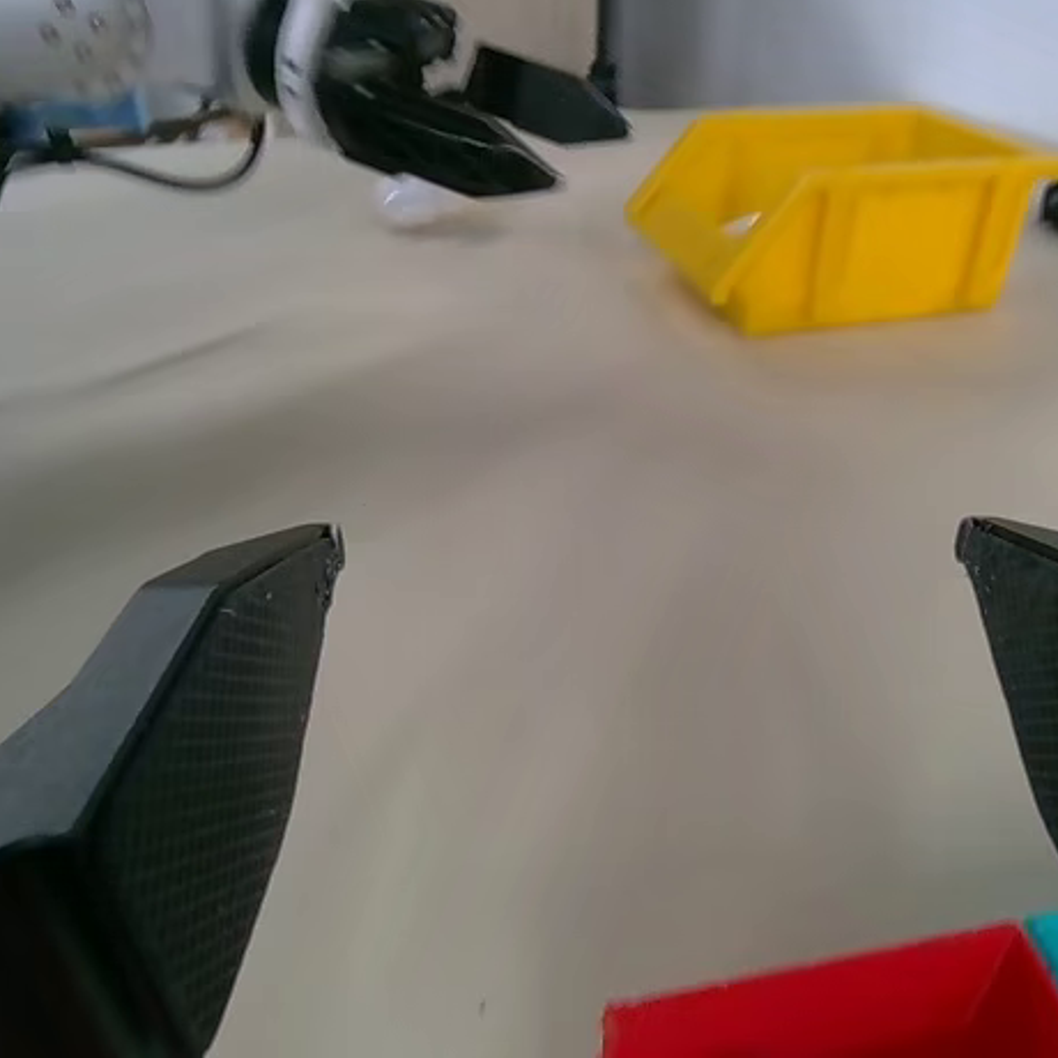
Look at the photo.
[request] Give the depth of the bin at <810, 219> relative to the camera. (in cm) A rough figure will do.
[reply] about 41 cm
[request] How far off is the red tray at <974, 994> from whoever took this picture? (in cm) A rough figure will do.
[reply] about 16 cm
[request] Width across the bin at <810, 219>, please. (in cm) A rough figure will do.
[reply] about 20 cm
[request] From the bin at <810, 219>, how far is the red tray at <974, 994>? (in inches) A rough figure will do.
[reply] about 13 in
